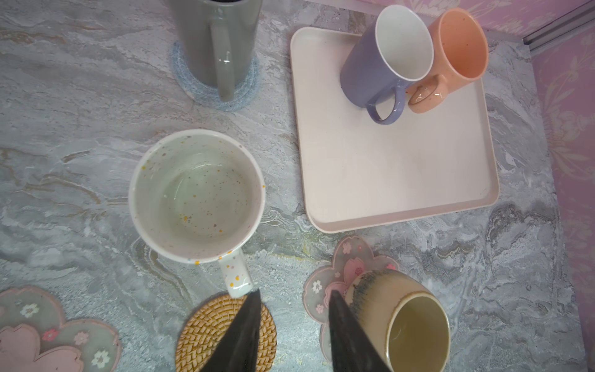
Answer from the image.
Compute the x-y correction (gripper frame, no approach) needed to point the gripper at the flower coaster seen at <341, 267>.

In the tool frame, pointing the fingers straight at the flower coaster seen at <341, 267> calls for a shift of 6.6 cm to the right and 13.7 cm down.

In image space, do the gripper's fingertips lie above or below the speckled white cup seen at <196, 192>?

In the picture, the gripper's fingertips are below the speckled white cup seen at <196, 192>.

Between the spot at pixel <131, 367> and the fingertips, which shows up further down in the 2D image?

The spot at pixel <131, 367> is further down in the 2D image.

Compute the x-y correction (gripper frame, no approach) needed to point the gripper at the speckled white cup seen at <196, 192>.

You'd move 10.6 cm to the left and 2.4 cm down.

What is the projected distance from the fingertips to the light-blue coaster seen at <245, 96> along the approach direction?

That'd be 22.2 cm.

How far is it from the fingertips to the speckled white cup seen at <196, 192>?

roughly 17.7 cm

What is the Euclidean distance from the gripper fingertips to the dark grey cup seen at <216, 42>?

Around 17.5 cm, I'd say.

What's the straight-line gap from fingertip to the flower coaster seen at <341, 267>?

That's about 21.0 cm.

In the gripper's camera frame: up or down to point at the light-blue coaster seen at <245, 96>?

The answer is up.

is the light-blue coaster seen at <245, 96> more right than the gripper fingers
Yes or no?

no

